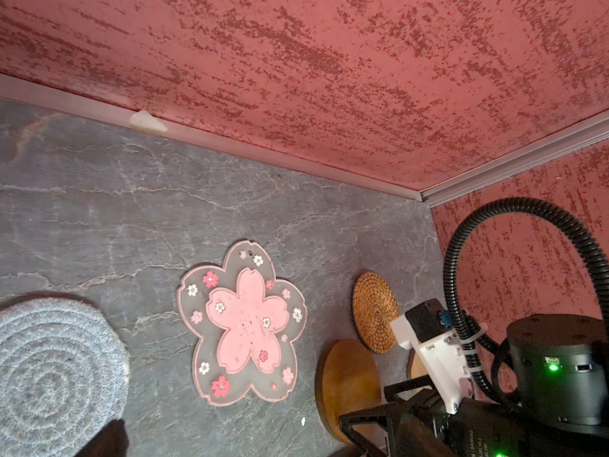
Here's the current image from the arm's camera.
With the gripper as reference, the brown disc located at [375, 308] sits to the right.
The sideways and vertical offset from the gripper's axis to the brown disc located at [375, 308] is 16.3 cm to the right and 17.8 cm down.
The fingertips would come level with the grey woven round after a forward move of 7.9 cm.
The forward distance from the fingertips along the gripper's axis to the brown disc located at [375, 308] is 30.8 cm.
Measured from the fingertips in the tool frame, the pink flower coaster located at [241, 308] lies 1.9 cm to the left, 9.8 cm down and 19.7 cm forward.
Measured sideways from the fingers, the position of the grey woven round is 14.6 cm to the left.
